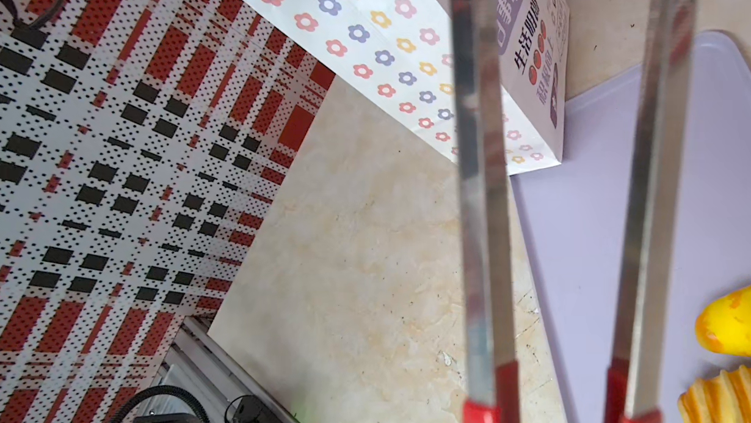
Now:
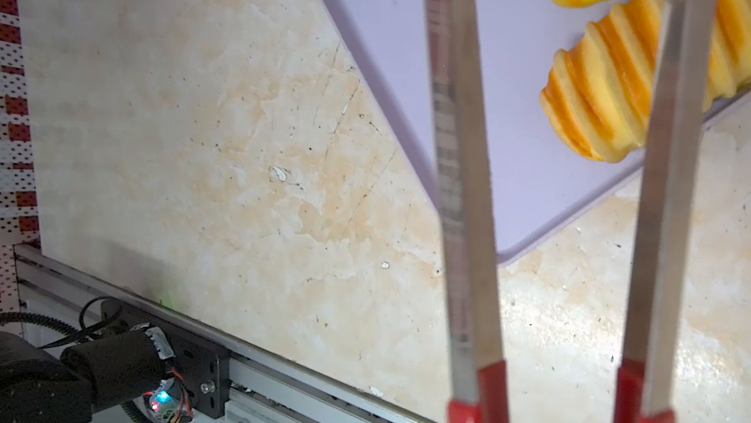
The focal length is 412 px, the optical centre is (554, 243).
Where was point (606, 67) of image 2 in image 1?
[736, 415]
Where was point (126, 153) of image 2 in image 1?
[323, 291]
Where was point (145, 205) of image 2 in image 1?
[320, 334]
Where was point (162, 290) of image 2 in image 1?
[301, 405]
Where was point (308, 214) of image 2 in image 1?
[458, 398]
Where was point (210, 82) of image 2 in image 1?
[416, 274]
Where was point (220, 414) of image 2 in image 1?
out of view
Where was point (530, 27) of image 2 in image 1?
[674, 343]
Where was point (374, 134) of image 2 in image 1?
[534, 363]
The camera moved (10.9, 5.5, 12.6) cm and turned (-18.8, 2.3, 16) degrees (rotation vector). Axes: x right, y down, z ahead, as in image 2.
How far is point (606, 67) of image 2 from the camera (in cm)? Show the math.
Same point in image 1: (736, 415)
Lens distortion: small, but non-square pixels can throw off triangulation
Depth ≈ 19.8 cm
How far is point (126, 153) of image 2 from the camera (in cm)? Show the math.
Same point in image 1: (323, 291)
Lens distortion: small
With the camera's turn undone = (323, 291) rotated by (18.8, -2.3, -16) degrees = (307, 222)
Disparity in x = 307 - 126 = 181 px
Pixels from centre = 307 - 554 = -247 px
Depth = (focal length · move right - pixels from centre · move ahead) / disparity = (412 · 10.9 - (-247) · 12.6) / 181 = (4490.8 - (-3112.2)) / 181 = 7603 / 181 = 42.0 cm
